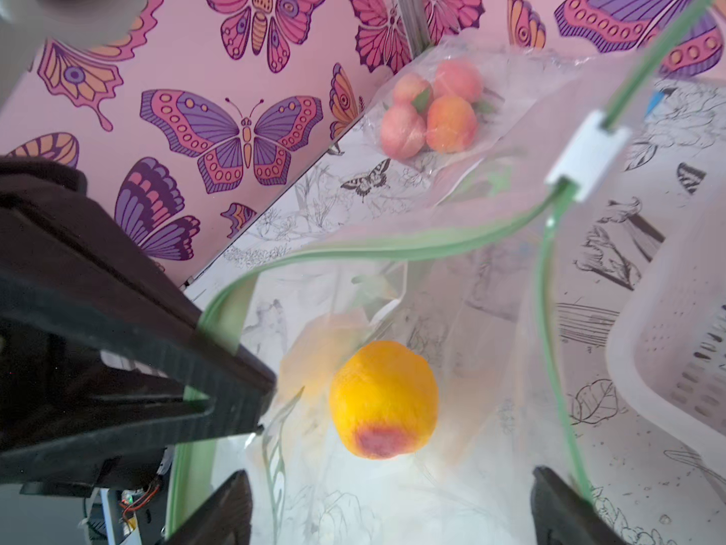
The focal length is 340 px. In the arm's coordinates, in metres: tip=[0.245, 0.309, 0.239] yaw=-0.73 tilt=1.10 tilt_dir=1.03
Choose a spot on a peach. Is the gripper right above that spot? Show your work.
Peach: pixel (384, 400)
Spot straight below the gripper: (493, 530)
Gap right in the picture ≈ -0.041 m
Gap up in the picture ≈ 0.061 m
Picture right, in the arm's axes = (cos(yaw), sin(yaw)) = (cos(-0.73), sin(-0.73)) = (0.745, -0.667)
Picture up, in the arm's axes = (-sin(yaw), cos(yaw)) = (0.667, 0.745)
Move = gap right × picture right + gap up × picture up = -0.041 × (0.745, -0.667) + 0.061 × (0.667, 0.745) = (0.010, 0.073) m
New position = tip + move = (0.245, 0.309) + (0.010, 0.073) = (0.255, 0.382) m
Distance to move = √(0.010² + 0.073²) = 0.074 m
Lined up (within 0.02 m)? 0.074 ≥ 0.02, so no
